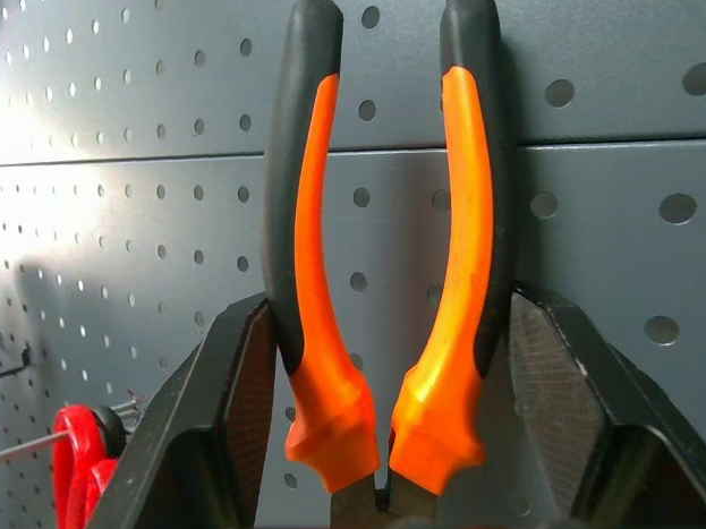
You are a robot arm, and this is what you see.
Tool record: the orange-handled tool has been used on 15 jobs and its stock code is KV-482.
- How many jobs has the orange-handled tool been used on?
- It has been used on 15 jobs.
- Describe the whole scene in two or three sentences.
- Two dark gripper fingers with textured inner pads are on either side of a hand tool with orange and black handles, which point upward. Behind it is a grey metal pegboard with rows of round holes and a bright reflection on the left. A red and black object with thin metal rods near it is partly visible at the lower left.
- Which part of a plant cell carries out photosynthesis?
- The chloroplast
- Check which of the orange-and-black pliers at (314, 218) and the spot at pixel (121, 39) is farther from the camera. Format: JSON
- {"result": "spot at pixel (121, 39)"}
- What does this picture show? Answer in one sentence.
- A pair of orange-and-black pliers sits between two dark gripper fingers in front of a grey perforated metal panel.
